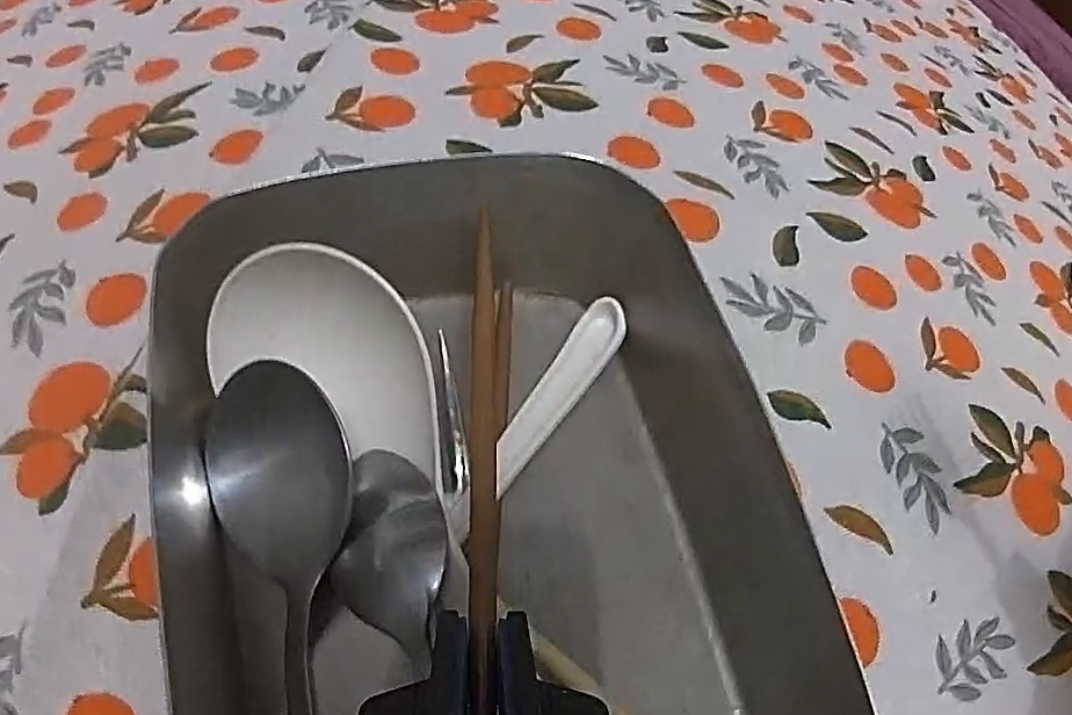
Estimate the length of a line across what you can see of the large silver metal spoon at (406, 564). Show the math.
True span ~ 2.3 cm
Edge pixels: (339, 553), (446, 571)
Span in pixels = sqrt((446 - 339)**2 + (571 - 553)**2) = 109 px
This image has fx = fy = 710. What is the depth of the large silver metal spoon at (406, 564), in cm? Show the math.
Depth = focal length * true span / span in pixels = 710 * 2.3 / 109 = 15.0 cm
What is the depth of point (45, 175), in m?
0.229
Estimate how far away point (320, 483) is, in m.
0.149
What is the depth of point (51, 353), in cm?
19.3
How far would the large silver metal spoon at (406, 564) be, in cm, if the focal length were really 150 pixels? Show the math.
Depth = focal length * true span / span in pixels = 150 * 2.3 / 109 = 3.2 cm
